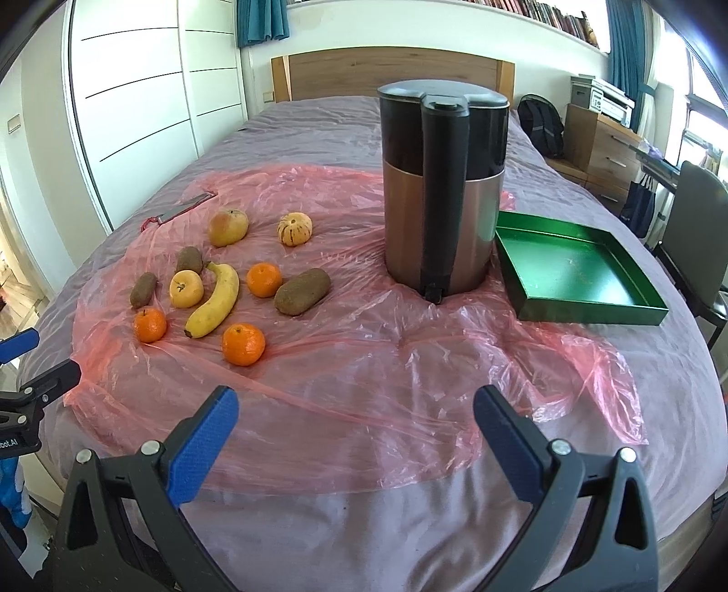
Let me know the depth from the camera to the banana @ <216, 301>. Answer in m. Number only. 0.315
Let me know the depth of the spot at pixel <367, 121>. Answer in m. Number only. 1.108
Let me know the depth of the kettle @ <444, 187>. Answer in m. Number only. 0.176
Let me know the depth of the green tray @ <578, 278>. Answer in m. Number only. 0.322
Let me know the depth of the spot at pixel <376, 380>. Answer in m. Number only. 0.239
